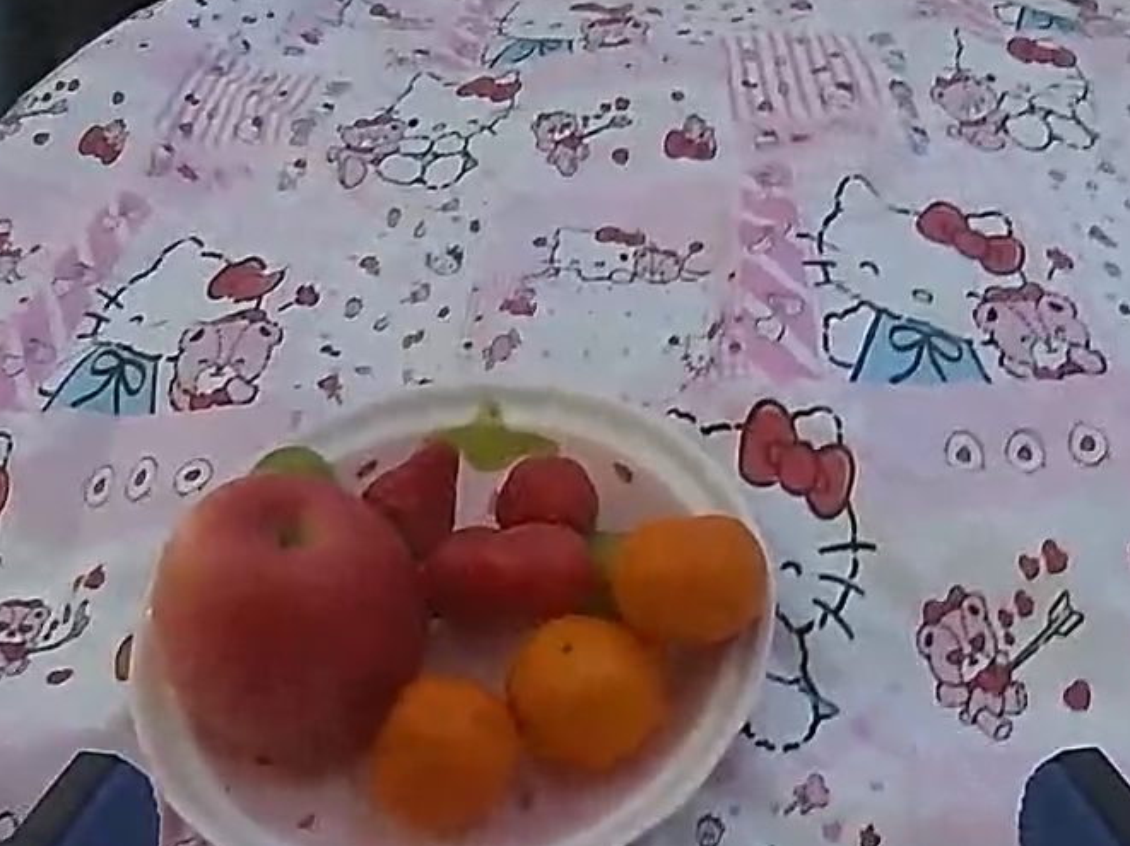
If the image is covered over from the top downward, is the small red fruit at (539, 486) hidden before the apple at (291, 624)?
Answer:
yes
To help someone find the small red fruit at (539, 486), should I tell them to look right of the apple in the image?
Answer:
yes
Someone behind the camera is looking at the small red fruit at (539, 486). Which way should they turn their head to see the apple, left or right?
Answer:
left
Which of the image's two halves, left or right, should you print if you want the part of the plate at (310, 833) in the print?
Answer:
left
